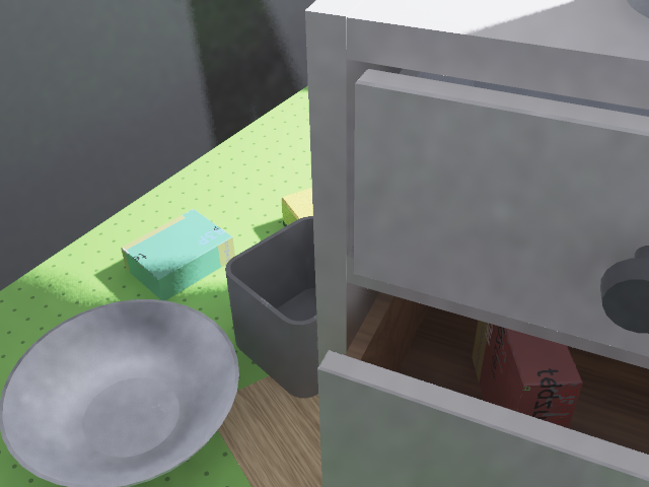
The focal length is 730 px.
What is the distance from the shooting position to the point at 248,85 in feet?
3.628

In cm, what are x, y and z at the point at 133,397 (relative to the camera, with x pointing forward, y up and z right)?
(59.9, -12.8, -15.9)

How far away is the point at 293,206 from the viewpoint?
743mm

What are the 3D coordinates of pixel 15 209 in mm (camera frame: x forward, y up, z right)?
(835, 40, -360)

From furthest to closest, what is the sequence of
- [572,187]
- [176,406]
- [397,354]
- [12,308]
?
1. [12,308]
2. [176,406]
3. [397,354]
4. [572,187]

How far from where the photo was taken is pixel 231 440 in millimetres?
570

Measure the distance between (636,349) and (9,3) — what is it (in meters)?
0.691

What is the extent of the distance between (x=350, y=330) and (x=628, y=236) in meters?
0.162

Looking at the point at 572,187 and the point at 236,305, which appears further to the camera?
the point at 236,305

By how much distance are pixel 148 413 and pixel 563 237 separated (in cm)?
41.0

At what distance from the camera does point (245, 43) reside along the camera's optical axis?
3.489 feet

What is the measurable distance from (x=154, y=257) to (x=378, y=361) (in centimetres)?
36.9

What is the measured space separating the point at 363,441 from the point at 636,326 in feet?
0.459

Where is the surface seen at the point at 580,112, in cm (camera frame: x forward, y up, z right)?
(25.2, 4.5, 8.7)

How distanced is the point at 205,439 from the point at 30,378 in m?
0.167

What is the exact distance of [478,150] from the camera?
0.887 feet

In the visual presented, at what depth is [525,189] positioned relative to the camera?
0.893ft

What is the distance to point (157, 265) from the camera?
687 millimetres

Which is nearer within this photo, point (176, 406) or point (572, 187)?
point (572, 187)

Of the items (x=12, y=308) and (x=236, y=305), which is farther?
(x=12, y=308)

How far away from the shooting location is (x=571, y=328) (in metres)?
0.303

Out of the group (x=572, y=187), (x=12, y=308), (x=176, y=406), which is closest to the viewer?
(x=572, y=187)

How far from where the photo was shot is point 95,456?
0.555 metres
